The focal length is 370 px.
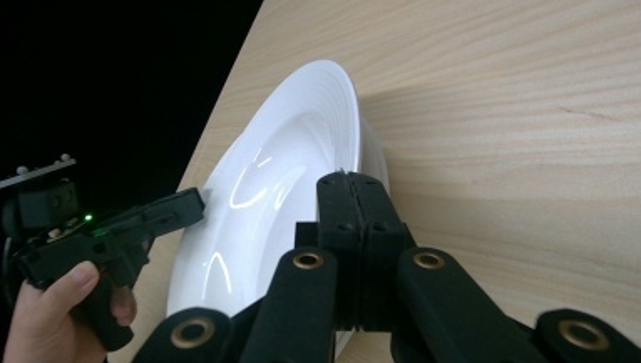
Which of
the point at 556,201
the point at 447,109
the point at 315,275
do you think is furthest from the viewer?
the point at 447,109

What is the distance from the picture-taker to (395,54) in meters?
0.279

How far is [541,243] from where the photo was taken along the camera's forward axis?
0.157 m

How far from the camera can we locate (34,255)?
0.246 m

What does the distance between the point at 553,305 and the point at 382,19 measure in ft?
0.837

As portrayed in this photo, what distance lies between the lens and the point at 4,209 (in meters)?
0.254

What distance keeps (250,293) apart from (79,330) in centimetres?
14.0

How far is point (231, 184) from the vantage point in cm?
29.8

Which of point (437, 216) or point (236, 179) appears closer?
point (437, 216)

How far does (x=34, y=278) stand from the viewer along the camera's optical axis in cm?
24.9

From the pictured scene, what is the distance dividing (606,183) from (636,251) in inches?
1.15

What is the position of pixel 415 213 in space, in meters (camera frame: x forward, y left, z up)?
(0.208, -0.054, -0.018)

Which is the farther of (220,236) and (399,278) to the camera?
(220,236)

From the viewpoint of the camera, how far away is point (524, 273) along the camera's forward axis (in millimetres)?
156

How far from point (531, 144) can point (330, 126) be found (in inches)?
4.27

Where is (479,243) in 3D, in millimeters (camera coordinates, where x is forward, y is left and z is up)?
(175, -76, -30)

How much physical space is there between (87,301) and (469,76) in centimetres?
31.6

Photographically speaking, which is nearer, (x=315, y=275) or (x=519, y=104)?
(x=315, y=275)

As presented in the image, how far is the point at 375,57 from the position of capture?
295 millimetres

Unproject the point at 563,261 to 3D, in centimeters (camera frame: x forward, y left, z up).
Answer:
(14.8, -9.8, -3.2)

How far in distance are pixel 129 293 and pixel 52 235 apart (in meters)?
0.073

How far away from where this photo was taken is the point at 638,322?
0.414ft

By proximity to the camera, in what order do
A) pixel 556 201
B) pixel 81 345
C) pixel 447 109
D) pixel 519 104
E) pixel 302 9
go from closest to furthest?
1. pixel 556 201
2. pixel 519 104
3. pixel 447 109
4. pixel 81 345
5. pixel 302 9
